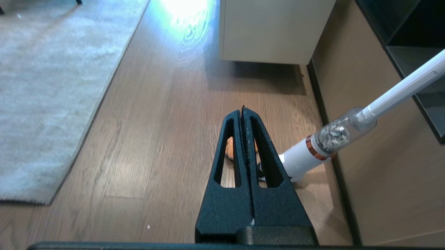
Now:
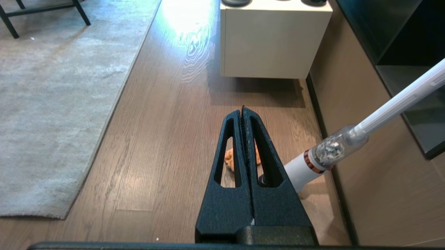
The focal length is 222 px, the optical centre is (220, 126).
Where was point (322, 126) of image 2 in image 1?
[323, 113]
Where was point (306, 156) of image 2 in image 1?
[308, 141]
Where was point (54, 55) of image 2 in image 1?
[42, 34]
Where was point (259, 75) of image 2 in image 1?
[259, 59]
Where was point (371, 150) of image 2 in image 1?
[377, 136]
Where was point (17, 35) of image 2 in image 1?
[2, 12]
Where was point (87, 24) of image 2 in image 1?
[79, 3]
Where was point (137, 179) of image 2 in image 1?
[129, 164]
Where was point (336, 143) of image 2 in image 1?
[342, 128]
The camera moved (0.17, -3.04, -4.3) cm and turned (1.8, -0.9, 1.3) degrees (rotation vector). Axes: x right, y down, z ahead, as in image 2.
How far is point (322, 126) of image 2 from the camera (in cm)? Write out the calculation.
Same point in image 1: (323, 113)
Lens distortion: small
Without the rotation = (323, 113) rotated by (-1.8, 0.9, -1.3) degrees = (327, 118)
Disparity in y = 118 − 126 = -8 px, too small to triangulate
Depth by eye ≈ 93.4 cm
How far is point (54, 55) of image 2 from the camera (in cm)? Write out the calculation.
Same point in image 1: (42, 34)
Lens distortion: small
Without the rotation = (42, 34) rotated by (-1.8, 0.9, -1.3) degrees = (48, 47)
Disparity in y = 47 − 55 = -8 px, too small to triangulate
Depth by eye ≈ 122.6 cm
